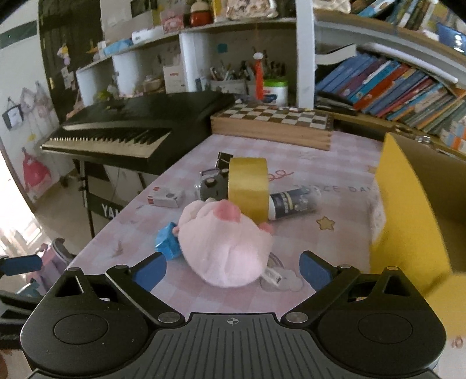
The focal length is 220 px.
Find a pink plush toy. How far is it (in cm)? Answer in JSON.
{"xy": [224, 245], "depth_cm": 16.7}
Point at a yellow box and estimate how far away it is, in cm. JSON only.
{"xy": [408, 222], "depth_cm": 14.2}
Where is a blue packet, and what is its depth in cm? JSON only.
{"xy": [166, 242], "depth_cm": 23.2}
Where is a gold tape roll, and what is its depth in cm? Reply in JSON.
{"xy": [249, 187], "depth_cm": 22.3}
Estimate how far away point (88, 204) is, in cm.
105.4
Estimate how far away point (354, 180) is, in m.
0.340
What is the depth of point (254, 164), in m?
0.238
